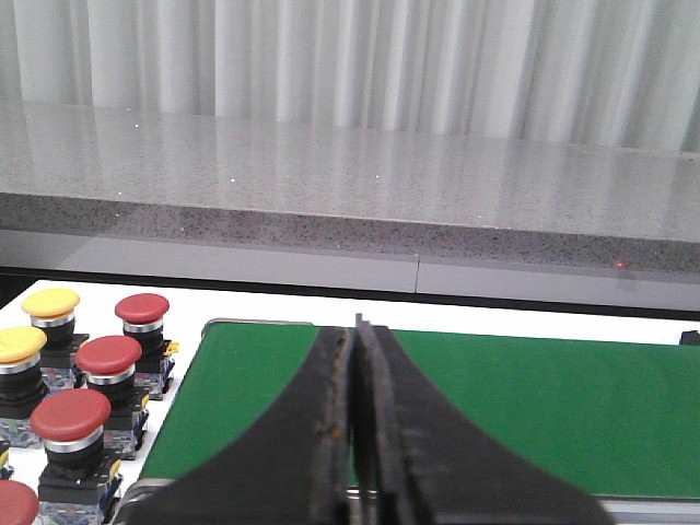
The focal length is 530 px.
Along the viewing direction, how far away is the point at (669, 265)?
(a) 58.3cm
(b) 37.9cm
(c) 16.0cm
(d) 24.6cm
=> (a) 58.3cm
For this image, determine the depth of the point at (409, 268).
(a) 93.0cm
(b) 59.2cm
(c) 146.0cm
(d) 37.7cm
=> (b) 59.2cm
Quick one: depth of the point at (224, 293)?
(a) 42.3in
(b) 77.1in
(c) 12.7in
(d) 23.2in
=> (d) 23.2in
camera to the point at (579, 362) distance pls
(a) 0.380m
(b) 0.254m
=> (a) 0.380m
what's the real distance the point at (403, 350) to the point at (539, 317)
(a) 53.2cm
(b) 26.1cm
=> (a) 53.2cm
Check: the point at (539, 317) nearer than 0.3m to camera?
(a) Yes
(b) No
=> (b) No
